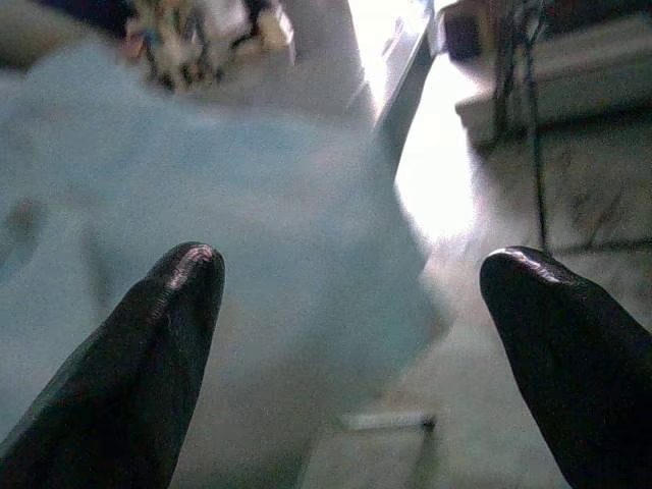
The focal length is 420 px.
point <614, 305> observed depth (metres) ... 0.068
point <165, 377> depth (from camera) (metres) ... 0.066
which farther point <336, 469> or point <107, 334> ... point <336, 469>
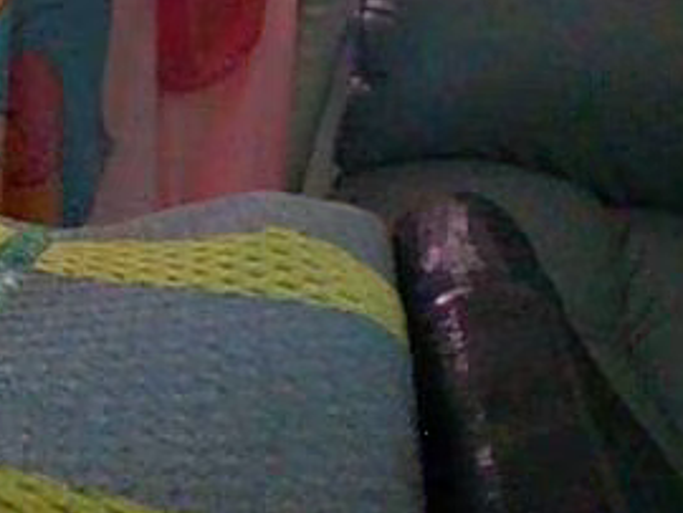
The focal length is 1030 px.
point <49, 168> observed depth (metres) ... 0.521
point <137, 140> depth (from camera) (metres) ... 0.610
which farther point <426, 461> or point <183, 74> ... point <183, 74>
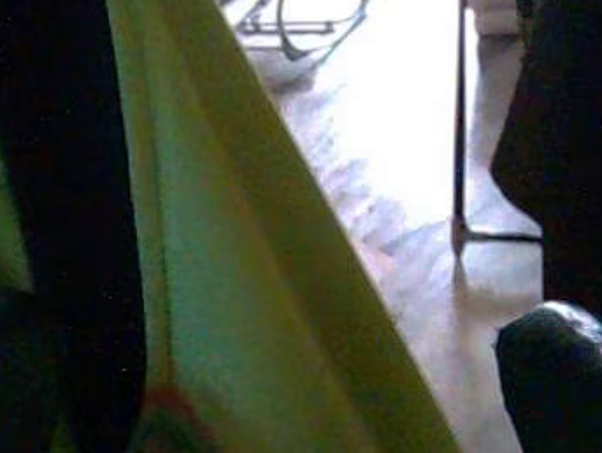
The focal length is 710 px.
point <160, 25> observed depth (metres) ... 0.090
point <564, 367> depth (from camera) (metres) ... 0.087
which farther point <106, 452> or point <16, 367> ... point <106, 452>
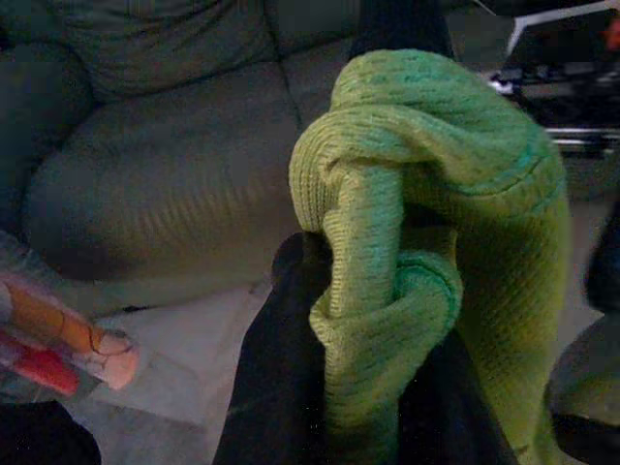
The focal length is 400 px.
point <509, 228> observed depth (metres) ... 0.066
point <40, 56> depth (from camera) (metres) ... 0.891
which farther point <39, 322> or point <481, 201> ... point <39, 322>
